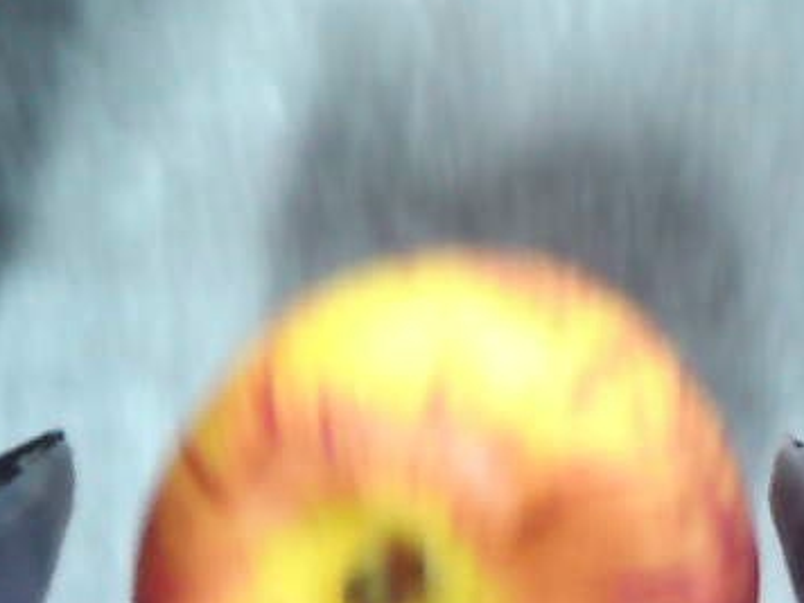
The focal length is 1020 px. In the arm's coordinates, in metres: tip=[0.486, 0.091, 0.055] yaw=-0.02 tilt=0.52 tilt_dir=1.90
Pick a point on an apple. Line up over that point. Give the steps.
Apple: at (455, 497)
Spot straight below the gripper: (443, 459)
Offset right in the image ≈ 0.007 m
Offset up in the image ≈ -0.001 m
Image right, in the arm's axes = (cos(yaw), sin(yaw)) = (cos(-0.02), sin(-0.02)) = (1.000, -0.020)
Image up, in the arm's axes = (-sin(yaw), cos(yaw)) = (0.020, 1.000)
Move = offset right * image right + offset up * image up = 0.007 * (1.000, -0.020) + (-0.001) * (0.020, 1.000) = (0.007, -0.001) m
New position = tip + move = (0.486, 0.091) + (0.007, -0.001) = (0.493, 0.090) m
Distance to move = sqrt(0.007^2 + (-0.001)^2) = 0.007 m
Lined up before moving (within 0.02 m)? 0.007 < 0.02, so yes
